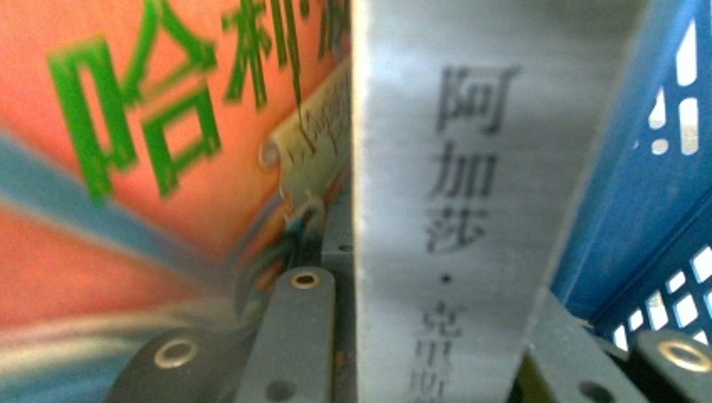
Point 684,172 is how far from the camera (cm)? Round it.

Measured from the camera, point 684,172 is 16 centimetres away.

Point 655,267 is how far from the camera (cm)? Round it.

Measured from the camera, point 655,267 is 19 centimetres away.

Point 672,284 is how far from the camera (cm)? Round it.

Measured from the camera, point 672,284 is 18 centimetres away.

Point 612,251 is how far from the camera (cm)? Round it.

Measured from the camera, point 612,251 is 20 centimetres away.

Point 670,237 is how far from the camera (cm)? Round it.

Measured from the camera, point 670,237 is 18 centimetres away.

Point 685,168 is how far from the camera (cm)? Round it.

Measured from the camera, point 685,168 is 16 centimetres away.

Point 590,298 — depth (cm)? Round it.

Point 590,298 appears at a camera distance of 23 centimetres.

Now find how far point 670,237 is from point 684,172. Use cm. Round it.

The real-world distance between point 684,172 and point 670,237 is approximately 4 centimetres.

